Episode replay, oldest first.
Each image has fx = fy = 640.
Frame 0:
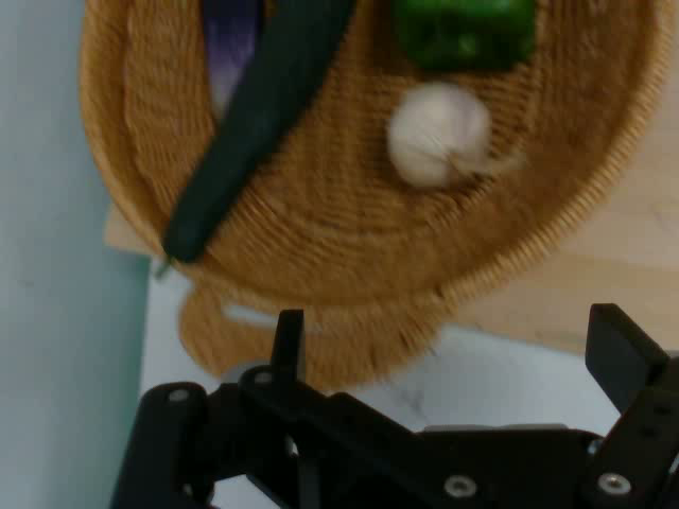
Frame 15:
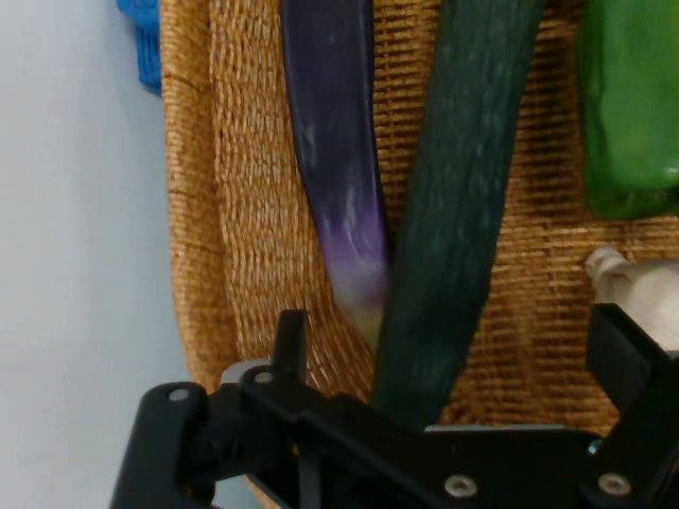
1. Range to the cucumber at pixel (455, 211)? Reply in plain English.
21.6 centimeters, roughly.
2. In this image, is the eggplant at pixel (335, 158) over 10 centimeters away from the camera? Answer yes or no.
yes
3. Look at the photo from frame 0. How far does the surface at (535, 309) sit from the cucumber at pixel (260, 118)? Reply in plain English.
roughly 16.1 centimeters
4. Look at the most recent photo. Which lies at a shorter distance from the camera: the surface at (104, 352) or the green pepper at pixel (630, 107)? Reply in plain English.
The closer one is the green pepper at pixel (630, 107).
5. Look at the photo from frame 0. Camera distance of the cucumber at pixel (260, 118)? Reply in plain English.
Depth: 29.4 centimeters.
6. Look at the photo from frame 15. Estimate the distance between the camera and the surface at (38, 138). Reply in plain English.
Around 40.4 centimeters.
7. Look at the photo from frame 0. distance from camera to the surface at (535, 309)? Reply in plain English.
That's 31.5 centimeters.
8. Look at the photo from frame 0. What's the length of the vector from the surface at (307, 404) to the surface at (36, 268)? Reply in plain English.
It's about 35.8 centimeters.
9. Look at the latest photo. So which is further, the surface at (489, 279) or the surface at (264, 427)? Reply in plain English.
The surface at (489, 279) is the more distant one.
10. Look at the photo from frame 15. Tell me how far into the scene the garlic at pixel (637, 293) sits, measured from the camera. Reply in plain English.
20.6 centimeters, roughly.
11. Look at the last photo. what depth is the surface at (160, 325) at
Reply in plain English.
About 43.9 centimeters from the camera.
